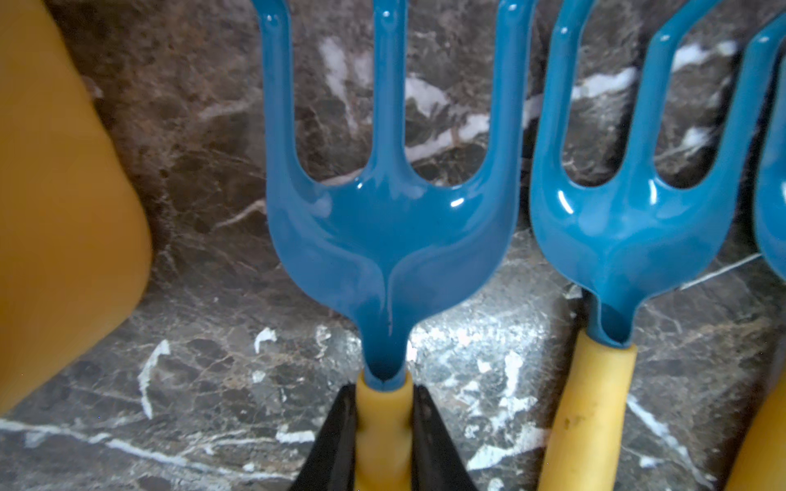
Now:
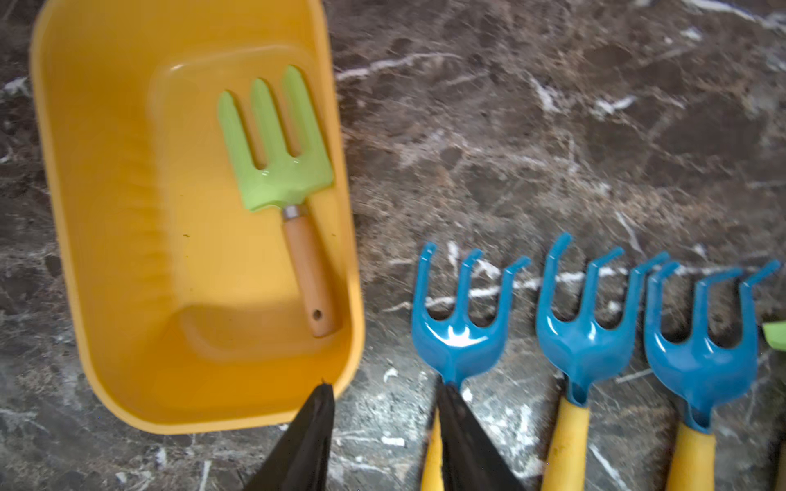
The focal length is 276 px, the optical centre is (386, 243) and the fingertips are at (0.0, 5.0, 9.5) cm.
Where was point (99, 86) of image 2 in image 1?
out of view
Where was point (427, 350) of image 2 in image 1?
[322, 275]
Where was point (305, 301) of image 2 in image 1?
out of view
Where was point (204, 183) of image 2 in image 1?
out of view
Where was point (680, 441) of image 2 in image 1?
[779, 368]
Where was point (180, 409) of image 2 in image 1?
out of view
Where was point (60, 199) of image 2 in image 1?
out of view
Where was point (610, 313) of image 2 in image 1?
[687, 156]
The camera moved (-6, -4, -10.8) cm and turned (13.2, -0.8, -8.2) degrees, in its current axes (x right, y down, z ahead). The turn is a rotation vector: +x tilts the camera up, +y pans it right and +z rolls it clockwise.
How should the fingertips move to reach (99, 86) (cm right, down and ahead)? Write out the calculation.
Match in image 1: out of view, so can't triangulate
Depth by eye ≈ 17.3 cm
Right of the camera ≈ -18.0 cm
Down from the camera ≈ -9.3 cm
From the fingertips = (right, down, depth) − fingertips = (-18.0, -9.3, 17.3) − (0.0, 5.0, 9.5) = (-18.0, -14.3, 7.8) cm
Between the fingers? no
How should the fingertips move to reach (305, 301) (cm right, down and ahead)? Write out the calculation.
Match in image 1: out of view, so can't triangulate
Depth by eye ≈ 18.4 cm
Right of the camera ≈ -5.4 cm
Down from the camera ≈ 3.6 cm
From the fingertips = (right, down, depth) − fingertips = (-5.4, 3.6, 18.4) − (0.0, 5.0, 9.5) = (-5.4, -1.4, 8.9) cm
Between the fingers? no
